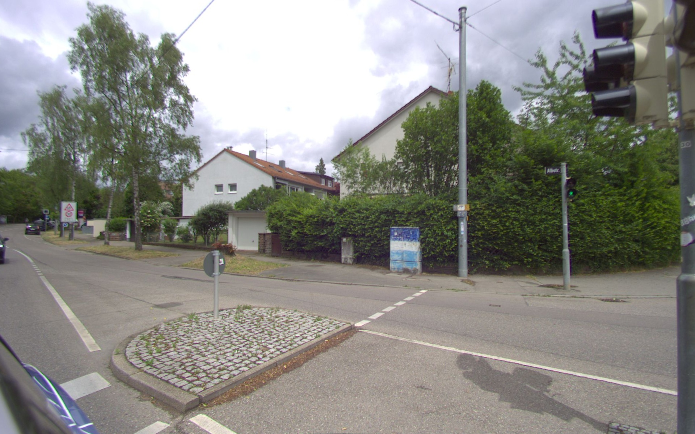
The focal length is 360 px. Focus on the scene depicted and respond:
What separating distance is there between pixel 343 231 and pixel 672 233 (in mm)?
12119

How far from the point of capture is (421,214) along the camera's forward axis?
13249mm

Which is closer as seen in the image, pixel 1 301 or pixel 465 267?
pixel 1 301

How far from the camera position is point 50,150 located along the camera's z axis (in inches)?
1430

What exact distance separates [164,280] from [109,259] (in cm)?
1105

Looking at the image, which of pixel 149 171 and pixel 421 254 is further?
pixel 149 171

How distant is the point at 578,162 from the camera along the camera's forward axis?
12246 millimetres

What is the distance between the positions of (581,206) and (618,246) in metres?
1.79

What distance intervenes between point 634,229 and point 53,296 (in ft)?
55.1

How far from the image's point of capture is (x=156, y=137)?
70.0 feet

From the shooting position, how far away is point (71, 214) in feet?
120

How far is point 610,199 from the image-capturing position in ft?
39.5

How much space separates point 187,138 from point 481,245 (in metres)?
18.4

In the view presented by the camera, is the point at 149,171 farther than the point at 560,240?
Yes

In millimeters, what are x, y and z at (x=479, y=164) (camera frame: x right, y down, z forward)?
(5097, -1851, 13443)

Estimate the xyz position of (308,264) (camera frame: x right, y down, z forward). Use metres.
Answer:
(-1.50, 2.08, 16.03)

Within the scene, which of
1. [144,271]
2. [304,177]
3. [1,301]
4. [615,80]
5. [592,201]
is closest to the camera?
[615,80]

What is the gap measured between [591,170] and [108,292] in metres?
15.6

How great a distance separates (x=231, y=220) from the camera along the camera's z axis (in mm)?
23573

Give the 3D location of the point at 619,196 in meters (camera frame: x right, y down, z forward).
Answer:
(9.46, -0.65, 12.31)

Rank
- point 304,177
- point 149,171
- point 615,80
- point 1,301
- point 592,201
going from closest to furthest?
point 615,80, point 1,301, point 592,201, point 149,171, point 304,177

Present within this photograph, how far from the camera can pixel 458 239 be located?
12.6m

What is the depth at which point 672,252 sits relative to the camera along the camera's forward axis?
1401 centimetres
